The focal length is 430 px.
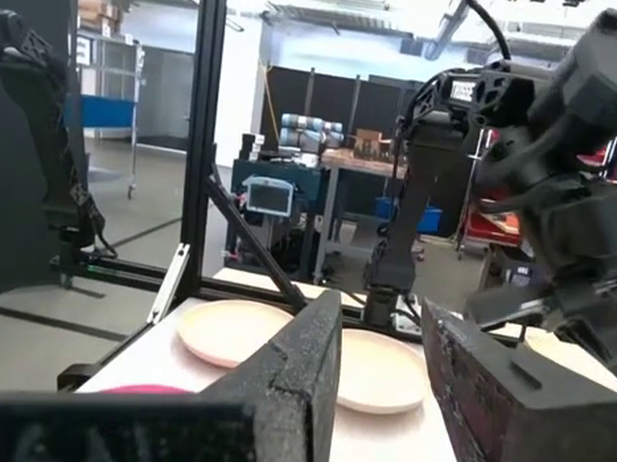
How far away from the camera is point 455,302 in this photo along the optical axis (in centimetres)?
304.2

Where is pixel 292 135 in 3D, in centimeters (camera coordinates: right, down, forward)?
(-9.6, -61.0, 274.2)

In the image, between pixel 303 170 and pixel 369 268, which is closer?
pixel 369 268

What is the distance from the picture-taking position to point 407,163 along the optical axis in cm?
60.7

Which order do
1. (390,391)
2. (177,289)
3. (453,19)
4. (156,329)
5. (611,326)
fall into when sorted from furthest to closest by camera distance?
(453,19), (177,289), (156,329), (390,391), (611,326)

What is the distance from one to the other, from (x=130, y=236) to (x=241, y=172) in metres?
1.090

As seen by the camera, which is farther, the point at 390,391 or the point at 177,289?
the point at 177,289

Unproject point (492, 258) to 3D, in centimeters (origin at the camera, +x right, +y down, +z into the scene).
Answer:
(132.3, 19.5, 299.8)

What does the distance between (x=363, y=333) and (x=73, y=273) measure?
571 millimetres

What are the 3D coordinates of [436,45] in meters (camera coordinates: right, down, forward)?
(1.420, -2.050, 4.635)

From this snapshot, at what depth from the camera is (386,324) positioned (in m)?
0.757

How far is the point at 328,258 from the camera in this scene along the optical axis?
10.599 feet

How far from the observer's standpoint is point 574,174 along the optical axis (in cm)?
28.2

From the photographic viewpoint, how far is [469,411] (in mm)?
73

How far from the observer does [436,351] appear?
0.090 metres

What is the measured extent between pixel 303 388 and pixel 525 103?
13.03 inches

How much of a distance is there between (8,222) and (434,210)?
3267 millimetres

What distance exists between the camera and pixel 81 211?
80.7 centimetres

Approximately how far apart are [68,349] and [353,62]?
13.406 feet

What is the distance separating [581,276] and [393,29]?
16.601 ft

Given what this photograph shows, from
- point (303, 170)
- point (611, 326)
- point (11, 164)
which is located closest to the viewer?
point (611, 326)

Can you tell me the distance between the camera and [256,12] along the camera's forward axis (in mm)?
4772

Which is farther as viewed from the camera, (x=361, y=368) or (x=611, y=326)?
(x=361, y=368)
